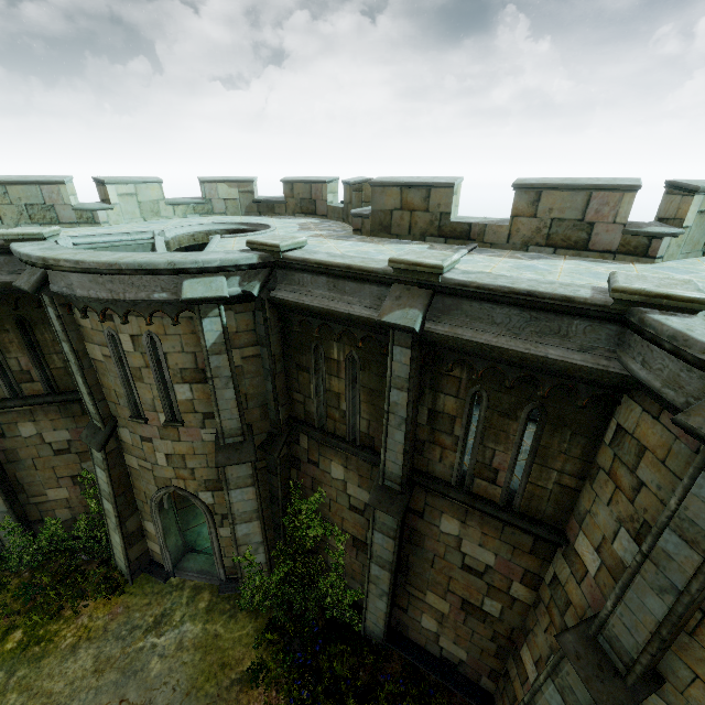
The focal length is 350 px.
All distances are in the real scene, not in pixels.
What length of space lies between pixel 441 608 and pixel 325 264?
8854 millimetres

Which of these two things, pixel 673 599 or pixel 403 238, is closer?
pixel 673 599

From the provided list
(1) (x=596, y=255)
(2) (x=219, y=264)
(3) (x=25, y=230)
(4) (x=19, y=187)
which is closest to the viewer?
(2) (x=219, y=264)

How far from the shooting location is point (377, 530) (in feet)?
27.8

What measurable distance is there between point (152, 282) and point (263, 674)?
10.4 m

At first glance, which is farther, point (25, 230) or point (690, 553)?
point (25, 230)

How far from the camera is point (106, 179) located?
12203mm

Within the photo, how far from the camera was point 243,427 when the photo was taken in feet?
29.6

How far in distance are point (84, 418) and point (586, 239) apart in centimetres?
1477

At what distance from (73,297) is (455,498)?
9.55m

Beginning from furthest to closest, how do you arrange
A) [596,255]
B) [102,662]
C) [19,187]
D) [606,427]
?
[19,187]
[102,662]
[596,255]
[606,427]

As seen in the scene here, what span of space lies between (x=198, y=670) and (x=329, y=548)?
4494mm

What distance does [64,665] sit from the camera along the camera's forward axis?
952 centimetres

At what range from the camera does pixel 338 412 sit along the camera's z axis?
867cm

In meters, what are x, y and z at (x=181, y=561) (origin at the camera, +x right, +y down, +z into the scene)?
(-5.79, 7.06, 11.92)

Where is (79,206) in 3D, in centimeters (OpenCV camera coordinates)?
(-913, -489, 1180)

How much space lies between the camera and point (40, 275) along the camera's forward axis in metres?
7.60

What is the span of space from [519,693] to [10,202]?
19.4m

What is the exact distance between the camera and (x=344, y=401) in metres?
8.42

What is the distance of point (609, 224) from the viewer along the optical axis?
7.30 m

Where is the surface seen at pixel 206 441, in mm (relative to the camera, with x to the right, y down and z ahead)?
(-3888, 2362, 9391)

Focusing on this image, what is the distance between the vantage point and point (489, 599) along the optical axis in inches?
315

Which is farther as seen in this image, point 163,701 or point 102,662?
point 102,662
